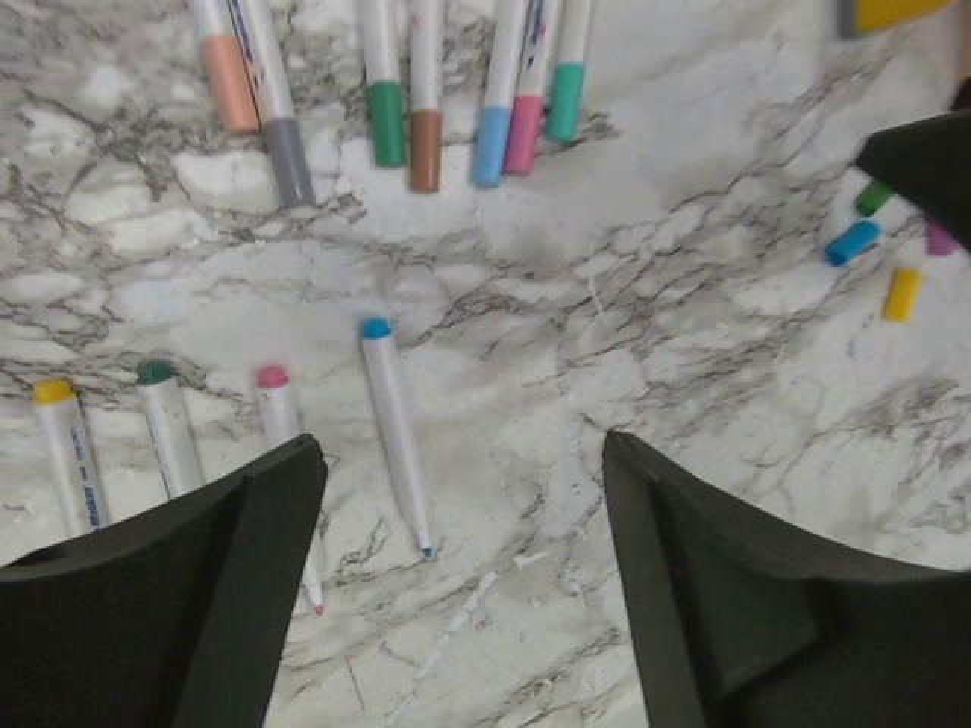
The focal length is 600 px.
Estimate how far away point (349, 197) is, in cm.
23.6
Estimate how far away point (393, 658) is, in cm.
28.2
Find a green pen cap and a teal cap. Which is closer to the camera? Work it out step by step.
Green pen cap: pixel (153, 372), depth ≈ 21.4 cm
Teal cap: pixel (568, 79), depth ≈ 24.9 cm
Compare the depths: 21.4 < 24.9
Answer: green pen cap
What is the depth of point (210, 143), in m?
0.215
